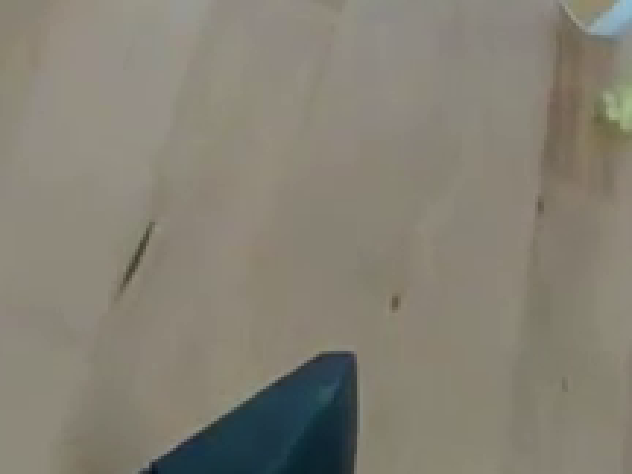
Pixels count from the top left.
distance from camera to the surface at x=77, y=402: 30.3 centimeters
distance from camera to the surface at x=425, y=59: 38.2 centimeters
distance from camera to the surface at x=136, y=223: 32.7 centimeters
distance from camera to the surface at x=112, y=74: 34.5 centimeters
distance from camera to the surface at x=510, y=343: 34.5 centimeters
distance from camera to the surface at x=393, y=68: 37.6 centimeters
